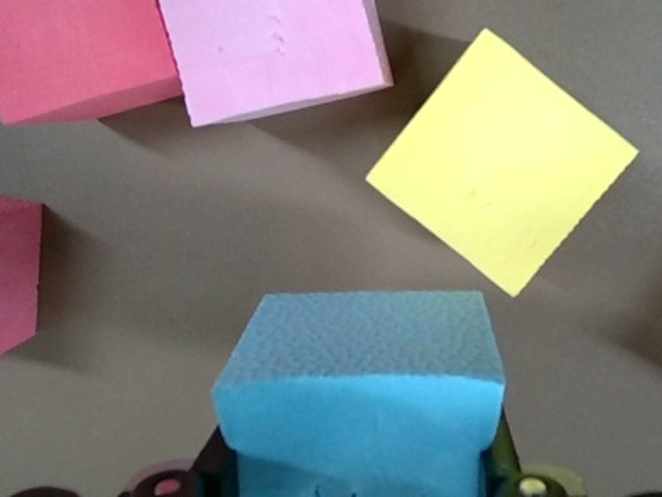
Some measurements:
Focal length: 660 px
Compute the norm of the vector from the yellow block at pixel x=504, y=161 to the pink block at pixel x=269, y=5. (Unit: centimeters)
8.7 centimeters or so.

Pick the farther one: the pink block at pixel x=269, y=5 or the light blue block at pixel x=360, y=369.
The pink block.

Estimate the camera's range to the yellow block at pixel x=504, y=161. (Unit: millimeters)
198 millimeters, roughly.

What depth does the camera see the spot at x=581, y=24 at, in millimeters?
About 240 millimeters from the camera.

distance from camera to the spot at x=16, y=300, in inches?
11.2 inches from the camera.

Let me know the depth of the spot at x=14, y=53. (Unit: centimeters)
That's 21.6 centimeters.

